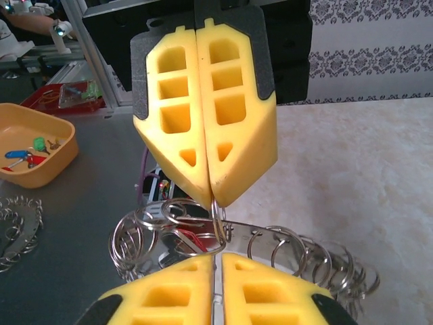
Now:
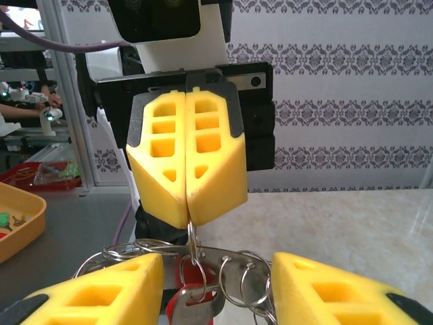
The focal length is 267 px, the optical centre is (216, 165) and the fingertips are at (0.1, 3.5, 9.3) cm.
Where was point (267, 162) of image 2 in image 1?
[298, 93]
